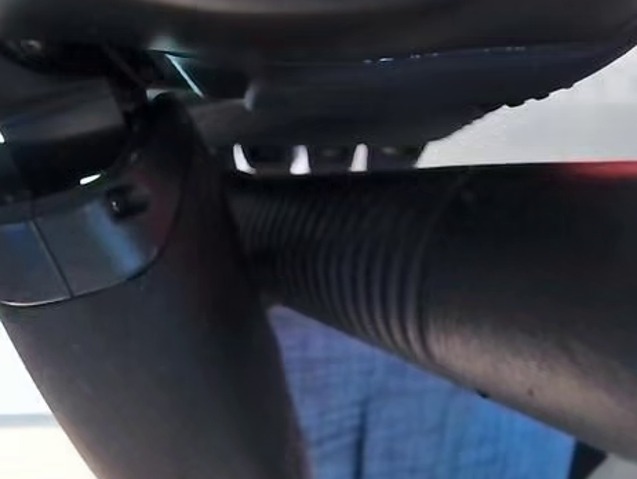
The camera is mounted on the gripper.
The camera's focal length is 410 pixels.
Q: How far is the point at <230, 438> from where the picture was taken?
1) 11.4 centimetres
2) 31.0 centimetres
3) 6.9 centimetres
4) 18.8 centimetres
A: 3)
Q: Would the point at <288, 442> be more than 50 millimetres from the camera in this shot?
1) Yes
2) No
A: 1)
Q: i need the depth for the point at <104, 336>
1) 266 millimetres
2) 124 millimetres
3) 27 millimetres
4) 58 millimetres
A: 4)
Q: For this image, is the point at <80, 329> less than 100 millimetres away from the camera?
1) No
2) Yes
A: 2)
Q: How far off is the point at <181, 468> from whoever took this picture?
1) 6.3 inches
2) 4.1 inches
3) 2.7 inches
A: 3)
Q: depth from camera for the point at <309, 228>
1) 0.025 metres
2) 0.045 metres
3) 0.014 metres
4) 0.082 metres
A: 4)
